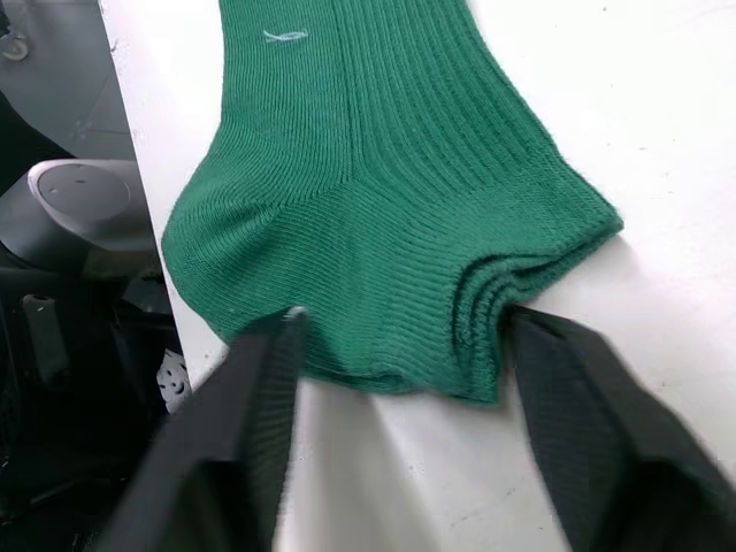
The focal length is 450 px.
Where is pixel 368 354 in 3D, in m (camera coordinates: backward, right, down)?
(-0.095, 0.000, 0.017)

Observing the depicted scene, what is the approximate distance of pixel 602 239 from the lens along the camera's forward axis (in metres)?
0.101

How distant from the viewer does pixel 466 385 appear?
89 millimetres

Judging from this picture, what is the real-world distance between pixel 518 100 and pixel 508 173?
0.022 metres

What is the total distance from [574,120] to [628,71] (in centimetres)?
2.1

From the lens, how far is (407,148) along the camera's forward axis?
0.396 ft

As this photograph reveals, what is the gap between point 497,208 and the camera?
4.12 inches

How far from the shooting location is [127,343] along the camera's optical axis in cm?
27.4

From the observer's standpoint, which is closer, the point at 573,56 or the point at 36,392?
the point at 573,56

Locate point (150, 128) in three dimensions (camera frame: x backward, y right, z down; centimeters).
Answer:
(-15.6, -7.5, -5.0)

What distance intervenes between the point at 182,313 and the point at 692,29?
0.159m

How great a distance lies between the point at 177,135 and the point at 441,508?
0.138 metres

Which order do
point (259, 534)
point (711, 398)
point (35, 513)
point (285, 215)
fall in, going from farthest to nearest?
point (35, 513) → point (285, 215) → point (711, 398) → point (259, 534)

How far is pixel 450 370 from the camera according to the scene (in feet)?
0.280

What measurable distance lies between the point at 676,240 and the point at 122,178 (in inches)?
13.34

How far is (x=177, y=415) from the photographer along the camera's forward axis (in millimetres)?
61

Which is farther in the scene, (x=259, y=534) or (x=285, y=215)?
(x=285, y=215)

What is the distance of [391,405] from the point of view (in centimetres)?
10.6

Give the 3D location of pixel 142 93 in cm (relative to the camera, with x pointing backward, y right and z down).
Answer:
(-16.3, -8.2, -6.5)

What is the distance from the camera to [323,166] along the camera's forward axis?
12.4 centimetres

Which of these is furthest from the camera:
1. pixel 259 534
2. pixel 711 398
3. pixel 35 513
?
pixel 35 513

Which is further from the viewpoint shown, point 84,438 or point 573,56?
point 84,438

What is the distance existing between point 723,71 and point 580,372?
101 millimetres
